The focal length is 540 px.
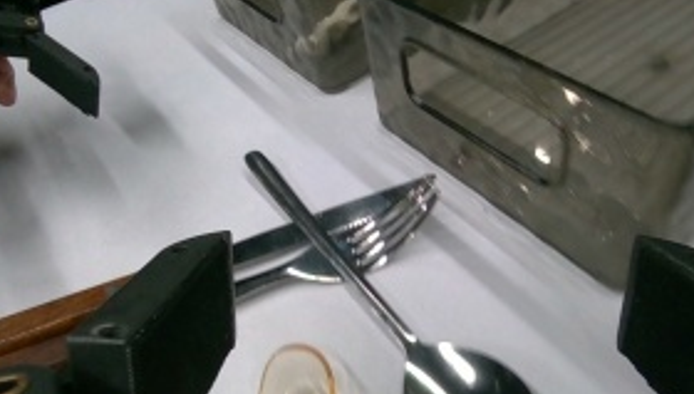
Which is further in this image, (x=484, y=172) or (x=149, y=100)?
(x=149, y=100)

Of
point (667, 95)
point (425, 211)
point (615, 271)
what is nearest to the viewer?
point (615, 271)

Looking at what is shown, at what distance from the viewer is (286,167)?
0.271m

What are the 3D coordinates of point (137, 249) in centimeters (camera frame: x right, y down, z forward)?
(-9.6, 2.4, 25.1)

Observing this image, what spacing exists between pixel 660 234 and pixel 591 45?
0.538ft

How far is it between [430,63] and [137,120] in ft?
0.639

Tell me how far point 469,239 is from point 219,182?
0.421ft

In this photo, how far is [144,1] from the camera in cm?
44.9

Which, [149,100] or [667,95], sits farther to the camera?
[149,100]

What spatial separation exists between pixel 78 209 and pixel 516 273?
0.711 ft

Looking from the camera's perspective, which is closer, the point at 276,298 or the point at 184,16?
the point at 276,298

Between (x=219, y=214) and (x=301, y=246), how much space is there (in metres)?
0.050

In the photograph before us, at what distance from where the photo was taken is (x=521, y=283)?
0.197 m

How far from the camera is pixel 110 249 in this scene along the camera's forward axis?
25.5 cm

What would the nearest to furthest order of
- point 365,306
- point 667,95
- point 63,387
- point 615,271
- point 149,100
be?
point 63,387, point 615,271, point 365,306, point 667,95, point 149,100

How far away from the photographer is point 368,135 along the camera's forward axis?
276mm

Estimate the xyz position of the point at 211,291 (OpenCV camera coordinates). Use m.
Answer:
(-0.021, 0.015, 0.086)

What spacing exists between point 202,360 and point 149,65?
1.082ft

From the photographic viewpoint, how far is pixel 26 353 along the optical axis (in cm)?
20.6

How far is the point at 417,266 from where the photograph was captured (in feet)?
0.697

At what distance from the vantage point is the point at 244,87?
1.082ft

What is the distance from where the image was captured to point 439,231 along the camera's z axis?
8.76 inches

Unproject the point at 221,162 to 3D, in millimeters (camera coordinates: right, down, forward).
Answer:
(-64, -18, 284)
